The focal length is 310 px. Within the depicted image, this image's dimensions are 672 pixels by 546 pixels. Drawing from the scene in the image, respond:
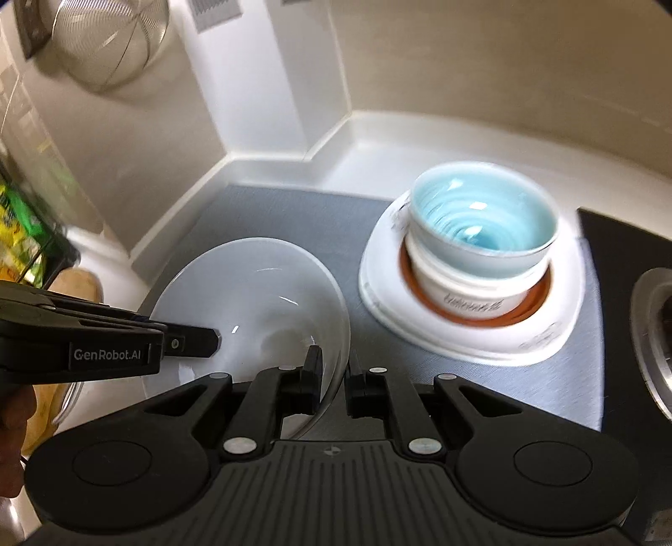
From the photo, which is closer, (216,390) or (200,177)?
(216,390)

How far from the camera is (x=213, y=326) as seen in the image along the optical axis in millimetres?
177

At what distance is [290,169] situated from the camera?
43.7 cm

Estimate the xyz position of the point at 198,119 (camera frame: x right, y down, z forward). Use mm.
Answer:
(-196, -237, 394)

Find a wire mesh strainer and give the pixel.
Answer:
(114, 46)

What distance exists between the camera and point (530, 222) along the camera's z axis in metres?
0.235

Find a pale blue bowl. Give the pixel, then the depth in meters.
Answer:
[483, 218], 0.269 meters

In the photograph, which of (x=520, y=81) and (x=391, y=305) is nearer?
(x=391, y=305)

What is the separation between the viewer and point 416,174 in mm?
432

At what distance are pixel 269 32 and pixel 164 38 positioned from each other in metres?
0.150

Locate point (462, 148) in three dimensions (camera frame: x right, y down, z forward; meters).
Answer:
(0.205, -0.208, 0.442)

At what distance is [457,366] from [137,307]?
0.390 meters

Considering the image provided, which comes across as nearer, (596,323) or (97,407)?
(596,323)

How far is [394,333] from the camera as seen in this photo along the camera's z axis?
0.280m

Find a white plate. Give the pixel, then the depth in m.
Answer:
[470,336], 0.240 m

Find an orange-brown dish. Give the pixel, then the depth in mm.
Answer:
[499,321], 239 mm

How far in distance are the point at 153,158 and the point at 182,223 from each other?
0.336 feet

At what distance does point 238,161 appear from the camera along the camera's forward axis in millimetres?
463

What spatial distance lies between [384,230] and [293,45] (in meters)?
0.263

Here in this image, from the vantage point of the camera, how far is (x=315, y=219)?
0.390m

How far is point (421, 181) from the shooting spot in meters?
0.251
